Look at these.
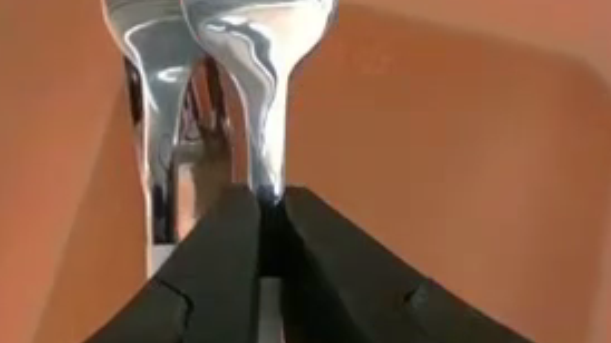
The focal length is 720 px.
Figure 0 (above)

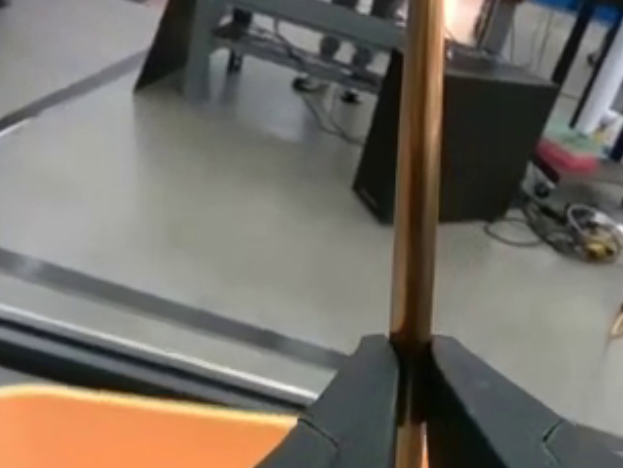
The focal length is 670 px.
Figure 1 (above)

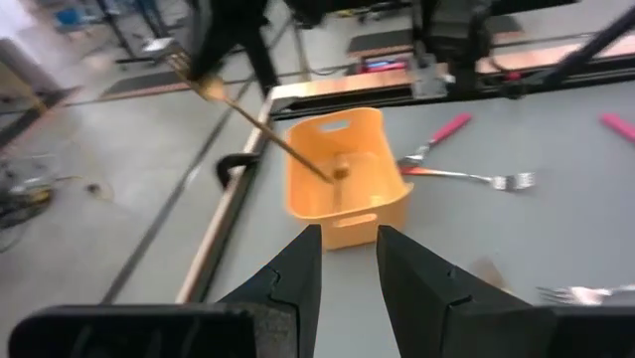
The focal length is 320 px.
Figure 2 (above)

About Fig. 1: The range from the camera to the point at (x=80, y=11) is 355 centimetres.
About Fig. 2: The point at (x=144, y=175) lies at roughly 225 centimetres from the camera.
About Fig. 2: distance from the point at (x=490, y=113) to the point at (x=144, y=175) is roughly 228 centimetres
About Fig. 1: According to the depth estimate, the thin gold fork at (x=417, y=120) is 10 centimetres from the camera.
